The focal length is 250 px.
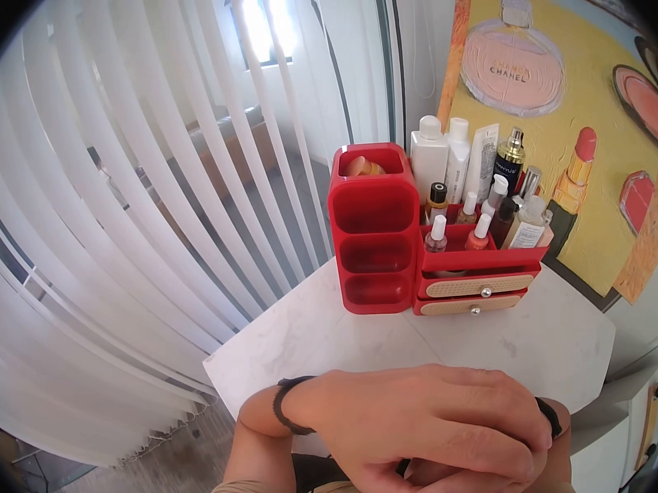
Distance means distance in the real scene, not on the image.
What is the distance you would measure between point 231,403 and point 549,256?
37.64 inches

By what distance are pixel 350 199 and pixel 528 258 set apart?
0.999ft

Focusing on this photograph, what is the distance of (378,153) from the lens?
14.30 inches

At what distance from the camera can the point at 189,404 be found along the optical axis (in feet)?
3.216

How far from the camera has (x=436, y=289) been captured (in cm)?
34.8

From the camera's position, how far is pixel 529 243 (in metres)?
0.280

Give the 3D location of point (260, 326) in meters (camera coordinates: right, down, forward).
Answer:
(-0.138, 0.160, 0.474)

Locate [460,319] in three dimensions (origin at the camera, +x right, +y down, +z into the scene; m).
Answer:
(0.249, 0.136, 0.417)

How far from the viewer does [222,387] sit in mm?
396

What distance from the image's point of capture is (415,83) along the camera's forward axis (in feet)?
2.938

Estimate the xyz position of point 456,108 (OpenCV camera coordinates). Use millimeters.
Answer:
(440, -489, 702)

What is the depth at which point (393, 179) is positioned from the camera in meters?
0.313

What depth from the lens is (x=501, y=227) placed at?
0.989 feet

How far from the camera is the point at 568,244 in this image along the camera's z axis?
523mm
